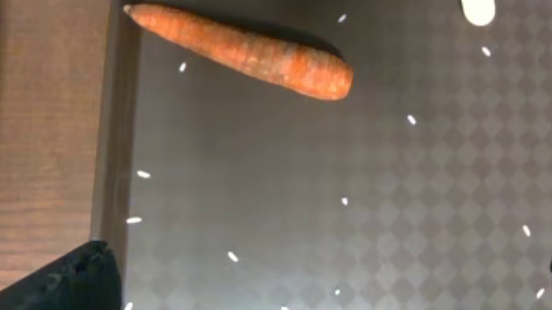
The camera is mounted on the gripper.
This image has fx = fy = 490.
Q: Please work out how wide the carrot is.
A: 21 mm.
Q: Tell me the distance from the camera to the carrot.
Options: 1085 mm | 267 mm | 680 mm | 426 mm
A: 267 mm
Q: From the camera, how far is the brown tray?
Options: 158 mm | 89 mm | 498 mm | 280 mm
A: 280 mm
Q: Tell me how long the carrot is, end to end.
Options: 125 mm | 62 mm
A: 125 mm
